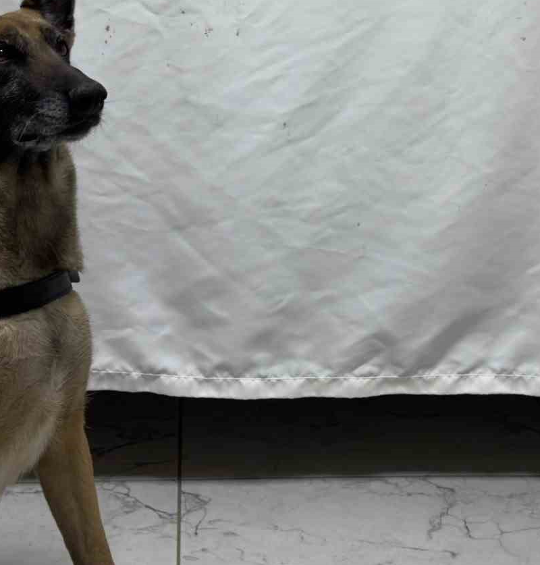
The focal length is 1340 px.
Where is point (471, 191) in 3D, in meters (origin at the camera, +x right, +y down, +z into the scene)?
(0.33, -0.15, 2.16)

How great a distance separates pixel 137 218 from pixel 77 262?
53 centimetres

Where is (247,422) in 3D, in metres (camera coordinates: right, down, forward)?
(-0.04, 0.27, 2.59)

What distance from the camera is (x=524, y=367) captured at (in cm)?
225

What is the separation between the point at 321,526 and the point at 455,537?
22cm

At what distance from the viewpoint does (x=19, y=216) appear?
61.9 inches

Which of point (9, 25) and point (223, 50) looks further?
point (223, 50)

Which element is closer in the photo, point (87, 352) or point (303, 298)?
point (87, 352)

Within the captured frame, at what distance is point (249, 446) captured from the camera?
8.14 ft

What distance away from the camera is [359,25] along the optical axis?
6.86 feet

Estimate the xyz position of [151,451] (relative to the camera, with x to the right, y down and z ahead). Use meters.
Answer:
(-0.22, 0.31, 2.46)

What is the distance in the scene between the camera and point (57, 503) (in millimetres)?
1749

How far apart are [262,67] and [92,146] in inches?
11.8

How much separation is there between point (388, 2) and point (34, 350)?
87cm

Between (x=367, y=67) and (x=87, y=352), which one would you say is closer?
(x=87, y=352)

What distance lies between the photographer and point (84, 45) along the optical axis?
2.09 m

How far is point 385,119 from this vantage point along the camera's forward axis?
213 centimetres

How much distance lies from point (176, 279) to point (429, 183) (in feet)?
1.45

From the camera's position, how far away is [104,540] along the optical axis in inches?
69.3

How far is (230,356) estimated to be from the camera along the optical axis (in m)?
2.24

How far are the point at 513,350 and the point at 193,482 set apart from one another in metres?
0.59
